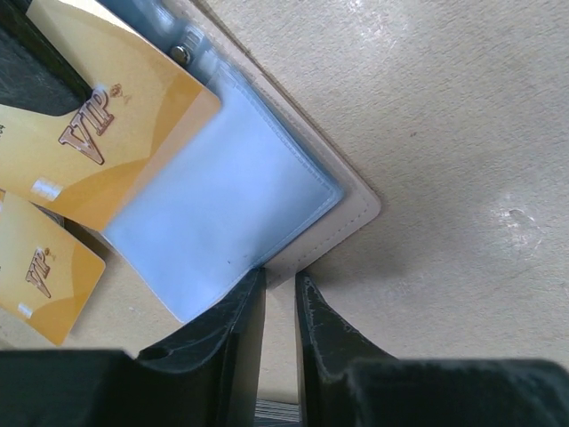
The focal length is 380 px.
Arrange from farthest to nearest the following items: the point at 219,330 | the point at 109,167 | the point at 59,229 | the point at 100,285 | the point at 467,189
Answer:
the point at 100,285 > the point at 59,229 > the point at 109,167 > the point at 467,189 > the point at 219,330

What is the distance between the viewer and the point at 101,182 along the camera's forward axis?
14.2cm

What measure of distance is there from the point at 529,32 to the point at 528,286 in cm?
7.8

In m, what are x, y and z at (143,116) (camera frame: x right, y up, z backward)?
(-0.045, 0.031, -0.124)

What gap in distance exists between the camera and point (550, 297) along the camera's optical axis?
0.395ft

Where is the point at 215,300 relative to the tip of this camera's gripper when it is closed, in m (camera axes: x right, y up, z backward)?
(-0.026, -0.010, -0.008)

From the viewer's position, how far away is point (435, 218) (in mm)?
122

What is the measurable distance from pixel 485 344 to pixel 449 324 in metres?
0.015

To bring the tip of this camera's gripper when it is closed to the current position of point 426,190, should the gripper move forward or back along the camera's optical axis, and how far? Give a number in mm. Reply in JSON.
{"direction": "back", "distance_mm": 29}

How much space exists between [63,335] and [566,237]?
23.5cm

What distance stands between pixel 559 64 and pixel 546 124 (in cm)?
1.5

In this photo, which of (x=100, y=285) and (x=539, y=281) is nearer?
(x=539, y=281)

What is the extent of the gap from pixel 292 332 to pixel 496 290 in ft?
0.272

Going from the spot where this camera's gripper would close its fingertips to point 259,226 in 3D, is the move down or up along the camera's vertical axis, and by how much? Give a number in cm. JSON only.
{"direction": "up", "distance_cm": 2.1}

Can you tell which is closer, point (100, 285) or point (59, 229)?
point (59, 229)

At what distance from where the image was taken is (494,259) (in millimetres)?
121

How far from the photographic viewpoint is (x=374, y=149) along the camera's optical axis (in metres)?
0.119

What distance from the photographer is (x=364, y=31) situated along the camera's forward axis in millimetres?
105

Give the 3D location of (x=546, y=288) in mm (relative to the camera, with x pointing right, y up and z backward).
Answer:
(85, -24, -120)

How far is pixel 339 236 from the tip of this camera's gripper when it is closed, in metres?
0.030

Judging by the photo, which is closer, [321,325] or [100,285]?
[321,325]

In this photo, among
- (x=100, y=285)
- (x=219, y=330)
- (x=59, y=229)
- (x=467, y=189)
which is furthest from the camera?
(x=100, y=285)

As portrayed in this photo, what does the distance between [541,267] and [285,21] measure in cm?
11.0

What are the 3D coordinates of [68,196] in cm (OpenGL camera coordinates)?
(-8.1, 0.6, -14.6)

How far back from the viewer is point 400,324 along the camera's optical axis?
145 millimetres

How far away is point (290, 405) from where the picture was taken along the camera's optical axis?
0.186 m

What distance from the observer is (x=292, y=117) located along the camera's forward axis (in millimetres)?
123
